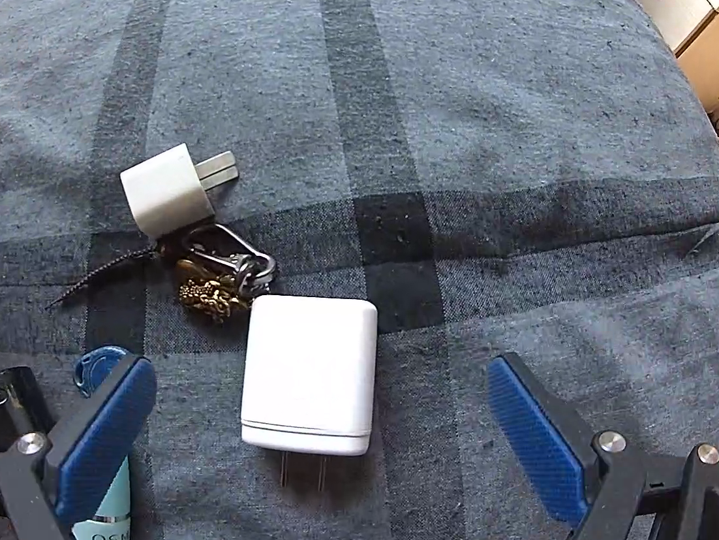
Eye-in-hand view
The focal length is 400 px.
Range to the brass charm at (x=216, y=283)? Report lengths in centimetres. 14.2 centimetres
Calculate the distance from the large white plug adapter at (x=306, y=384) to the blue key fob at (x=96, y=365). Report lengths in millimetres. 84 millimetres
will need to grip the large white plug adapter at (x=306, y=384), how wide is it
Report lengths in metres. 0.041 metres
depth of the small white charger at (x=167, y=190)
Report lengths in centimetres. 13.9 centimetres
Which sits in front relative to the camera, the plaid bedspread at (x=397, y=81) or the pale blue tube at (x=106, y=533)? the pale blue tube
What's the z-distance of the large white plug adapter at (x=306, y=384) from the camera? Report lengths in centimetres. 11.8 centimetres
